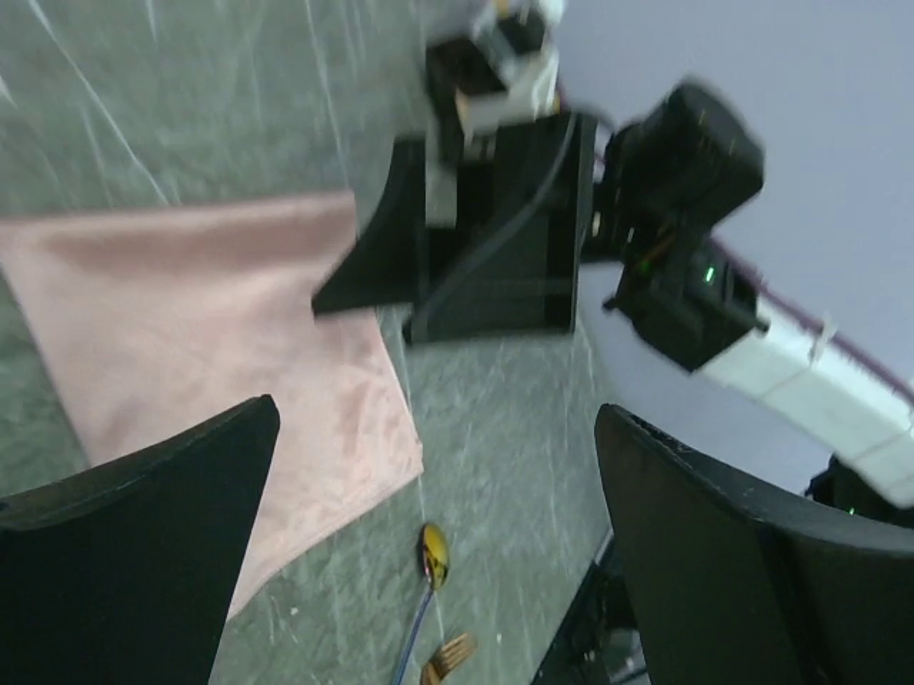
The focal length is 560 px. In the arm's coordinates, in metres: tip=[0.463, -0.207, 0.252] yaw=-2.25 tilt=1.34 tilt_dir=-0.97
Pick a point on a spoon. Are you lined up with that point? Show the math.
Spoon: pixel (433, 545)
Where the gripper would land if lowered vertically: (89, 467)
Offset right in the picture: about 0.274 m
Offset up in the picture: about -0.041 m
Picture right, in the arm's axes = (cos(yaw), sin(yaw)) = (cos(-2.25), sin(-2.25)) = (-0.628, -0.778)
Picture up, in the arm's axes = (-sin(yaw), cos(yaw)) = (0.778, -0.628)
Move = offset right * picture right + offset up * picture up = 0.274 * (-0.628, -0.778) + (-0.041) * (0.778, -0.628) = (-0.204, -0.187) m
New position = tip + move = (0.463, -0.207) + (-0.204, -0.187) = (0.259, -0.394) m
Length of the move = sqrt((-0.204)^2 + (-0.187)^2) = 0.277 m
Lined up (within 0.02 m)? 0.277 >= 0.02, so no
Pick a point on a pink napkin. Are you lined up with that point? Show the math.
Pink napkin: pixel (169, 314)
Where the gripper would land if lowered vertically: (89, 467)
Offset right in the picture: about 0.027 m
Offset up in the picture: about 0.096 m
Picture right, in the arm's axes = (cos(yaw), sin(yaw)) = (cos(-2.25), sin(-2.25)) = (-0.628, -0.778)
Picture up, in the arm's axes = (-sin(yaw), cos(yaw)) = (0.778, -0.628)
Move = offset right * picture right + offset up * picture up = 0.027 * (-0.628, -0.778) + 0.096 * (0.778, -0.628) = (0.058, -0.081) m
New position = tip + move = (0.463, -0.207) + (0.058, -0.081) = (0.521, -0.288) m
Length of the move = sqrt(0.058^2 + (-0.081)^2) = 0.100 m
Lined up (within 0.02 m)? 0.100 >= 0.02, so no
